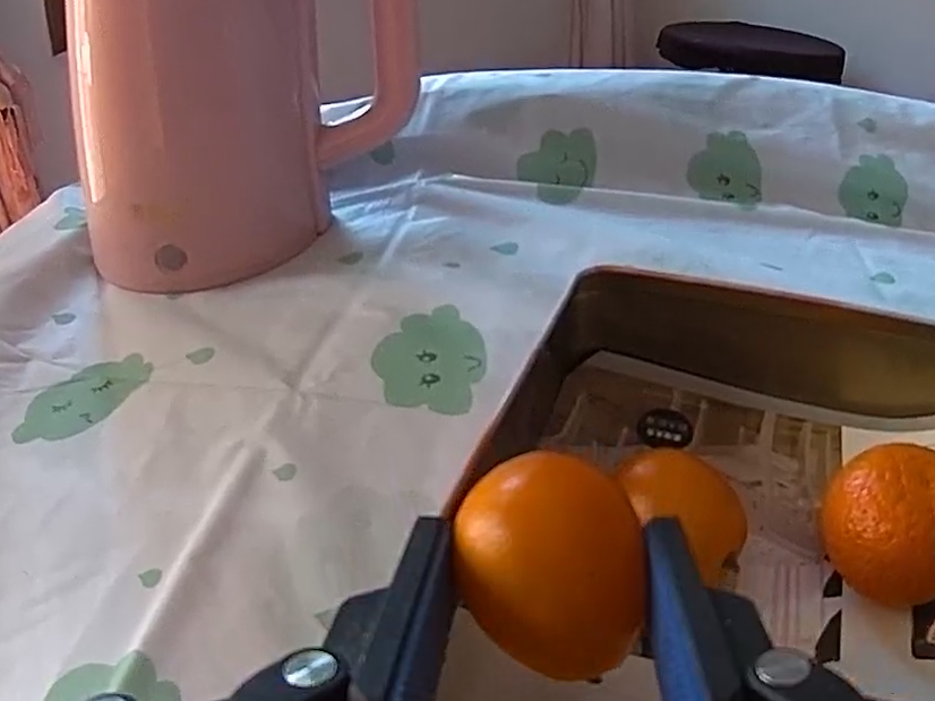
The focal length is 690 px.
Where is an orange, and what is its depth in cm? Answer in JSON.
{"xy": [550, 571], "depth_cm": 10.4}
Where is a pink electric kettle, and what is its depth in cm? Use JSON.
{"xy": [204, 142], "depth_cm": 28.5}
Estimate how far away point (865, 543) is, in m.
0.16
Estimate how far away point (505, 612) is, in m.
0.11
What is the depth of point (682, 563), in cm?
10.2
